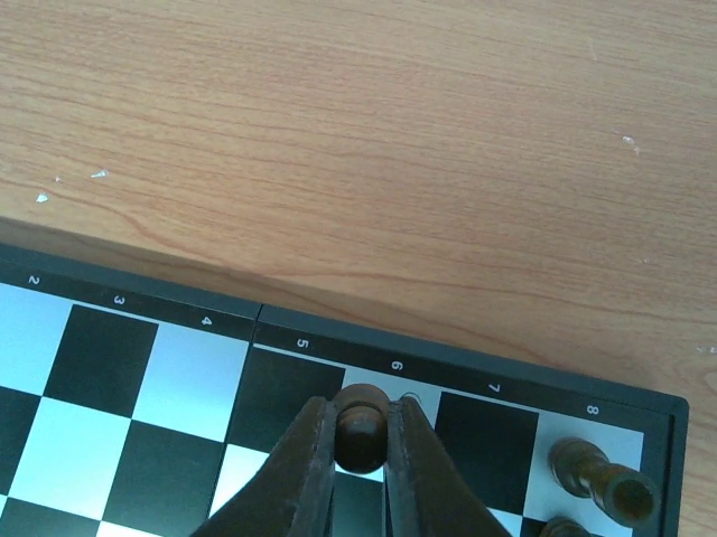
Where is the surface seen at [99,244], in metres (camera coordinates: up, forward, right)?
(0.009, 0.169, -0.101)

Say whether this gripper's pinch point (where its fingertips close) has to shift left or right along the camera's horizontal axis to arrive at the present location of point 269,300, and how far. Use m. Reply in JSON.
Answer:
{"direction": "left", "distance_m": 0.034}

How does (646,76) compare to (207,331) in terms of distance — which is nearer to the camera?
(207,331)

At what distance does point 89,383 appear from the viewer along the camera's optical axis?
0.144 meters

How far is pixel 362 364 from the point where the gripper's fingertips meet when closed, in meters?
0.047

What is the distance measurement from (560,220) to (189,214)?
5.59 inches

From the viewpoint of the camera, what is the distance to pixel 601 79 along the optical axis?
17.4cm

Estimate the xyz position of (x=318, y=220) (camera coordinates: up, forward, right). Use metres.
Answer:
(0.018, 0.168, -0.015)

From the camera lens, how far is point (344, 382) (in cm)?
14.2

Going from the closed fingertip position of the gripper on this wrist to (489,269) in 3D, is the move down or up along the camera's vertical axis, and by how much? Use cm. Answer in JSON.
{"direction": "up", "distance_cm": 3.3}

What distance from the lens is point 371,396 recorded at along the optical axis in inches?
3.89

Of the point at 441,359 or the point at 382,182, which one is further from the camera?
the point at 382,182

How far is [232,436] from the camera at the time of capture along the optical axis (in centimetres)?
14.0

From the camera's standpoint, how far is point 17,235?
0.558 ft

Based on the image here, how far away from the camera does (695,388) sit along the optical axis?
154mm

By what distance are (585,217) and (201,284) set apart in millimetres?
147

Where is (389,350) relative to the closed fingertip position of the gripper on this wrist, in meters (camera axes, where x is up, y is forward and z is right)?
(0.007, 0.048, 0.009)

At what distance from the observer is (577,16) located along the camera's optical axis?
179 millimetres

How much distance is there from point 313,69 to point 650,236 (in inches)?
5.77

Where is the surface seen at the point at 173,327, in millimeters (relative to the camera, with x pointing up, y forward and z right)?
(-20, 146, -62)

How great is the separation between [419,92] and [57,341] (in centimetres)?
16.1

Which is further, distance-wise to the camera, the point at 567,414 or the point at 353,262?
the point at 353,262

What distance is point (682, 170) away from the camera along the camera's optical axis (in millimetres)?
167

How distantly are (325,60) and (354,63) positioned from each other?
0.012 metres

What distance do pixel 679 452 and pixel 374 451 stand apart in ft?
0.359
